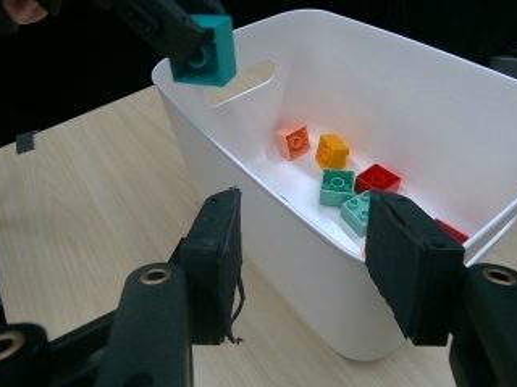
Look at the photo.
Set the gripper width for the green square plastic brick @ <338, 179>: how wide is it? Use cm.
3.0
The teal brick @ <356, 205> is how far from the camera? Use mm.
323
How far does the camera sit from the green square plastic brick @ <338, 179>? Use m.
0.346
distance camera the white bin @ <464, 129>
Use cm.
27.0
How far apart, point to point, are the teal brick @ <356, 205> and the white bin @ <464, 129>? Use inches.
4.2
